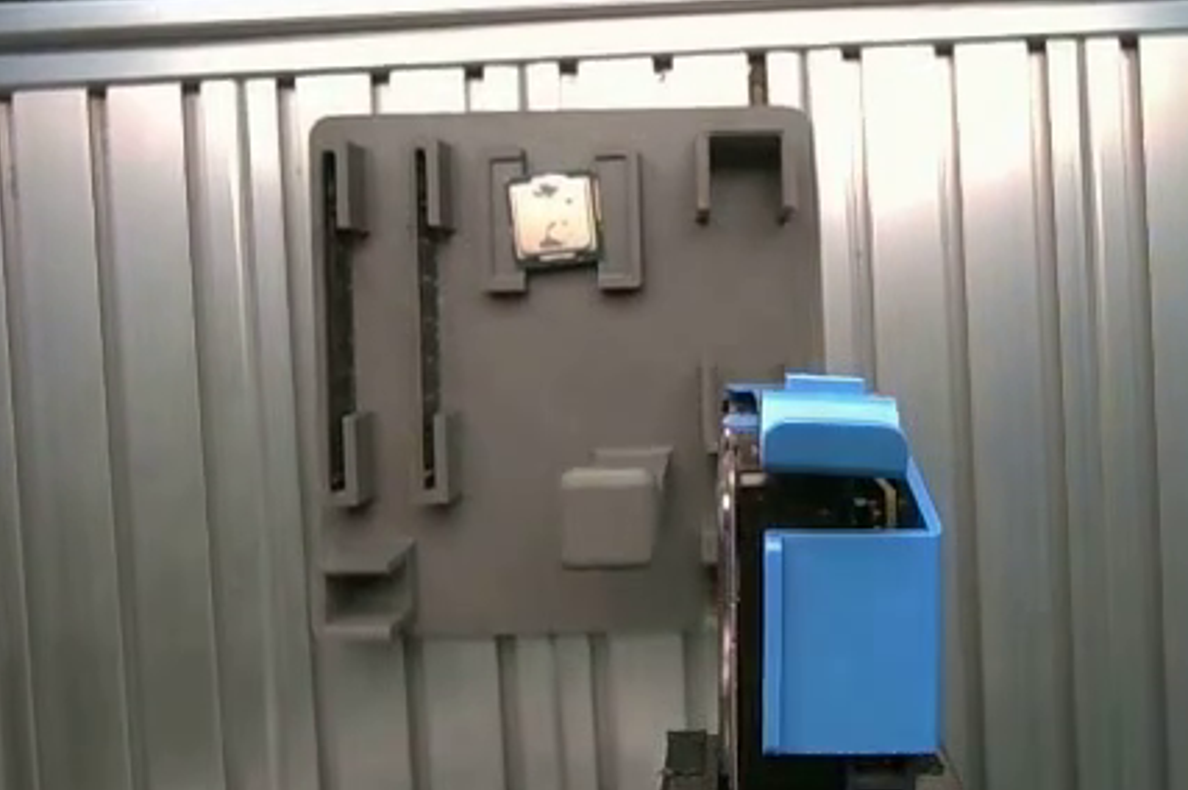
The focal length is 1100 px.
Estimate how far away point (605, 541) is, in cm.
32.3
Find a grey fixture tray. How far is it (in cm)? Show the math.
Location: (532, 357)
Edge pixels: (562, 111), (572, 628)
Size in the image = √((572 − 562)² + (628 − 111)²) = 517 px
Physical size ≈ 21.7 cm
Depth = focal length × physical size ÷ size in the image = 1100 × 21.7 ÷ 517 = 46.2 cm
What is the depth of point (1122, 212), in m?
0.472
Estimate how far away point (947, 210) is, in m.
0.472
